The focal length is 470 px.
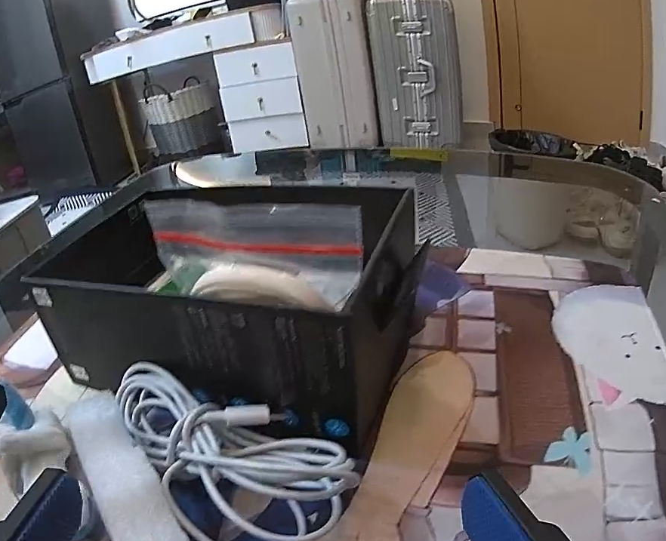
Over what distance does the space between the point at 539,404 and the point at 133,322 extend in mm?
191

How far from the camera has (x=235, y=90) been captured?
74.50 inches

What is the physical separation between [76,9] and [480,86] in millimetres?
2075

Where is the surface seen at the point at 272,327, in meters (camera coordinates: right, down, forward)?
(-0.021, 0.020, 0.160)

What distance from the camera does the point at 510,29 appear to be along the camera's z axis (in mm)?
1988

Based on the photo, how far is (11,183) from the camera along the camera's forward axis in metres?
2.281

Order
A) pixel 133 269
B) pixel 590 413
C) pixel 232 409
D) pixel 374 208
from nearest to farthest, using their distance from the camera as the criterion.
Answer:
pixel 232 409 < pixel 590 413 < pixel 374 208 < pixel 133 269

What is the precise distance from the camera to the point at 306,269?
15.2 cm

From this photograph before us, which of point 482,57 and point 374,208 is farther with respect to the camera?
point 482,57

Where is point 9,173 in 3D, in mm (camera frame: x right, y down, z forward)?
(-1892, -668, 2248)

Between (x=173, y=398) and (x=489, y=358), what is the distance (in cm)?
15.8

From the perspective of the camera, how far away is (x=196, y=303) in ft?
0.545

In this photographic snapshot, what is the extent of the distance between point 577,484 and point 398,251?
130 millimetres

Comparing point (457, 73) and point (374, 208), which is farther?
point (457, 73)

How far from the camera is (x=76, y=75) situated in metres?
1.905

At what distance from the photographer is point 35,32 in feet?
5.630

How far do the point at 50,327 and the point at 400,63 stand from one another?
179.2 centimetres

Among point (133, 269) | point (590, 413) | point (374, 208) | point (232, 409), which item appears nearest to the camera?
point (232, 409)

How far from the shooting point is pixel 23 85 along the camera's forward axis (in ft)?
6.162

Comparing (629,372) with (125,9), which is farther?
(125,9)

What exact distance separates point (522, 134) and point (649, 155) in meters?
1.209

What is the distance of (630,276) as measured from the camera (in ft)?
0.957

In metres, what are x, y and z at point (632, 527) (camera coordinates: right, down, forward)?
(0.125, 0.094, 0.136)
